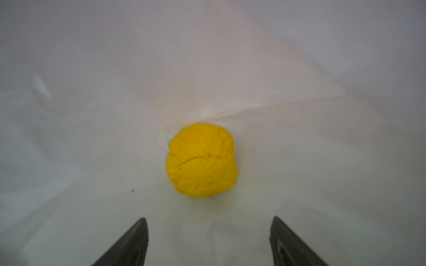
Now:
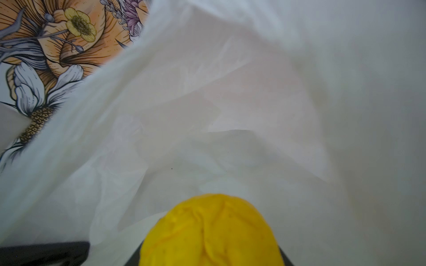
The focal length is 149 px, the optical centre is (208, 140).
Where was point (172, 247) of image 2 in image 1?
moved
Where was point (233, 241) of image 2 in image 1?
moved
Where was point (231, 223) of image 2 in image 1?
moved
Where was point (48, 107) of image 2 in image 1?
out of view
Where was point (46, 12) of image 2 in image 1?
out of view
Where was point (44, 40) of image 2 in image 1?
out of view
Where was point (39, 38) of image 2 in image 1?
out of view
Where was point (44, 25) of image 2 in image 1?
out of view
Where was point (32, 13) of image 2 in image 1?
out of view
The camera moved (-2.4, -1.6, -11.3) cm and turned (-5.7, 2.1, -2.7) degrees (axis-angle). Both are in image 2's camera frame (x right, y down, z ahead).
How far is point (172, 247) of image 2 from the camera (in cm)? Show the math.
Same point in image 1: it moved, so can't triangulate
Depth by eye: about 5.8 cm
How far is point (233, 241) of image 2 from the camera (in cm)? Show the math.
Same point in image 1: it moved, so can't triangulate
Depth by eye: about 4.8 cm
